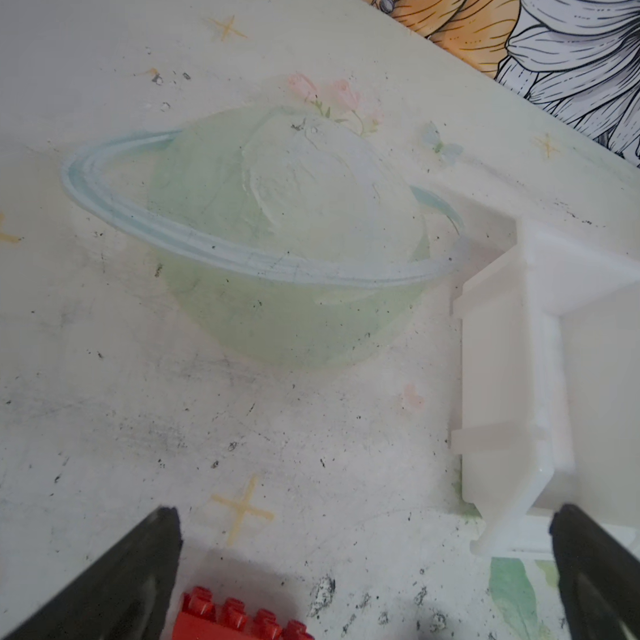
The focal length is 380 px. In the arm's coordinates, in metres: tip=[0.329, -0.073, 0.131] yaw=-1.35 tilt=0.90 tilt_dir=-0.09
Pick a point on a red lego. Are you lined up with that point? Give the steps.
Red lego: pixel (244, 634)
Going straight down, the gripper lands at: (286, 500)
Gap right in the picture ≈ -0.017 m
Gap up in the picture ≈ -0.045 m
Picture right, in the arm's axes = (cos(yaw), sin(yaw)) = (cos(-1.35), sin(-1.35)) = (0.219, -0.976)
Picture up, in the arm's axes = (-sin(yaw), cos(yaw)) = (0.976, 0.219)
Move = gap right × picture right + gap up × picture up = -0.017 × (0.219, -0.976) + (-0.045) × (0.976, 0.219) = (-0.048, 0.007) m
New position = tip + move = (0.329, -0.073) + (-0.048, 0.007) = (0.281, -0.066) m
Distance to move = √((-0.048)² + 0.007²) = 0.049 m
Lined up (within 0.02 m)? 0.049 ≥ 0.02, so no
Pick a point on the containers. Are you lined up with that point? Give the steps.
Containers: pixel (502, 397)
Going straight down, the gripper lands at: (286, 500)
Gap right in the picture ≈ 0.109 m
Gap up in the picture ≈ 0.050 m
Picture right, in the arm's axes = (cos(yaw), sin(yaw)) = (cos(-1.35), sin(-1.35)) = (0.219, -0.976)
Picture up, in the arm's axes = (-sin(yaw), cos(yaw)) = (0.976, 0.219)
Move = gap right × picture right + gap up × picture up = 0.109 × (0.219, -0.976) + 0.050 × (0.976, 0.219) = (0.073, -0.095) m
New position = tip + move = (0.329, -0.073) + (0.073, -0.095) = (0.402, -0.168) m
Distance to move = √(0.073² + (-0.095)²) = 0.120 m
Lined up (within 0.02 m)? 0.120 ≥ 0.02, so no
